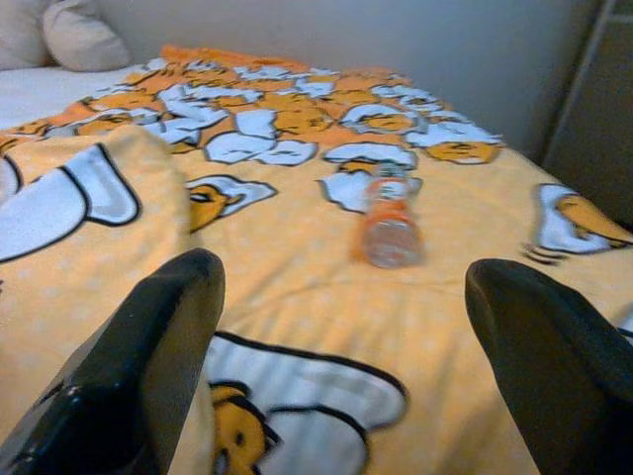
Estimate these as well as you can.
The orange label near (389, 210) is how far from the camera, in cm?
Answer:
40.3 cm.
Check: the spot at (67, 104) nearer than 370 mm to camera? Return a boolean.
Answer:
False
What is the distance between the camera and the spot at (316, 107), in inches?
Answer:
32.9 in.
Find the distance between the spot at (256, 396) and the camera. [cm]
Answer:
30.6 cm.
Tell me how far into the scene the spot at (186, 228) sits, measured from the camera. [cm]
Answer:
38.0 cm.
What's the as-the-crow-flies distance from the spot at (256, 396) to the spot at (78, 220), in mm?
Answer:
209 mm.
